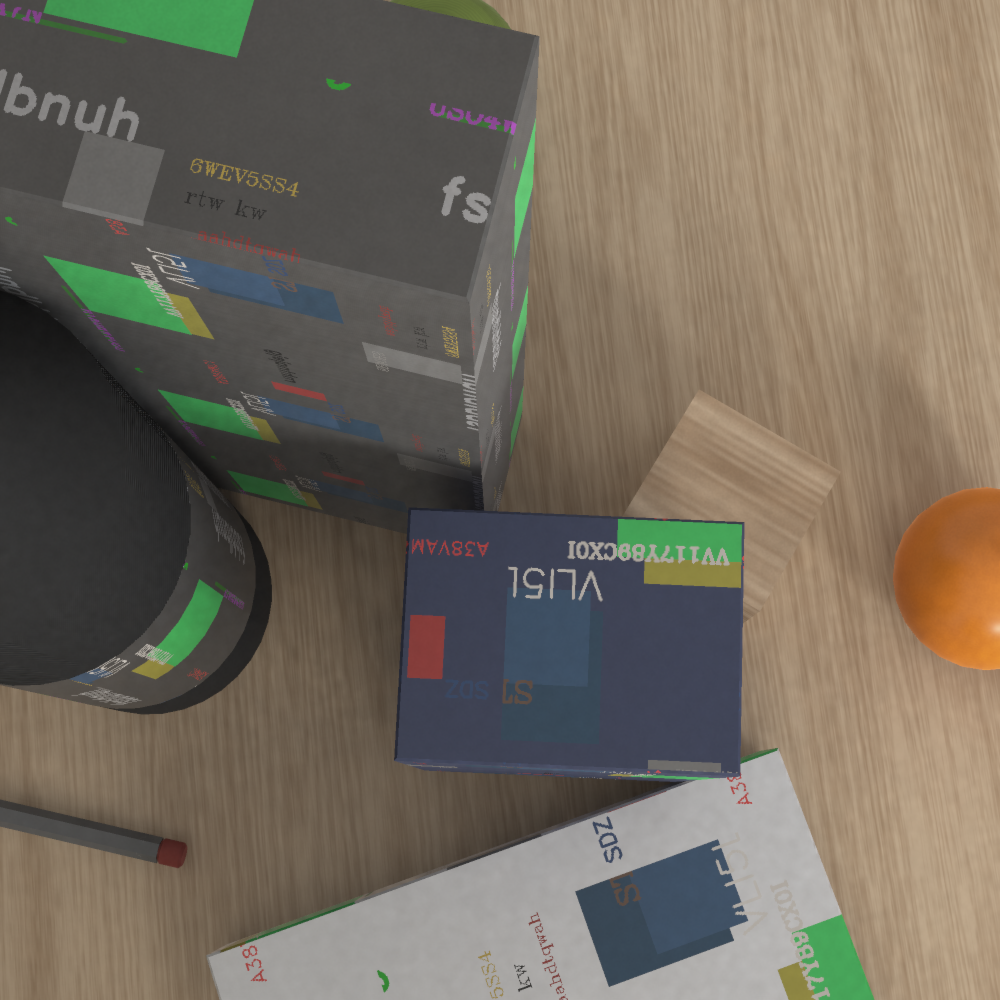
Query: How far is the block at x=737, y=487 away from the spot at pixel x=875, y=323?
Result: Roughly 11.2 cm.
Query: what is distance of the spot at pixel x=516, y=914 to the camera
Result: Roughly 52.5 cm.
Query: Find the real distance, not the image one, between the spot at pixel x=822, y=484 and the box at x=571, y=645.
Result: Roughly 15.6 cm.
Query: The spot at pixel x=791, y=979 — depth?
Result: Roughly 52.1 cm.
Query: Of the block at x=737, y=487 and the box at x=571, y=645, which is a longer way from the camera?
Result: The block.
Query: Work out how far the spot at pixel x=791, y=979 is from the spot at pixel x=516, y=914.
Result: Roughly 9.3 cm.
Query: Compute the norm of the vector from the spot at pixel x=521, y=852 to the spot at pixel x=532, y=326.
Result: Roughly 20.0 cm.
